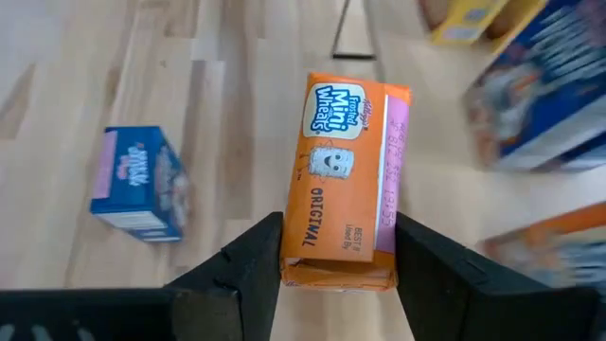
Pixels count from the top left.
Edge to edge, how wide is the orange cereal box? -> That'd be about 34 mm.
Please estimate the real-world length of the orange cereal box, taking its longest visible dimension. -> About 72 mm.
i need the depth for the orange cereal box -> About 96 mm from the camera.
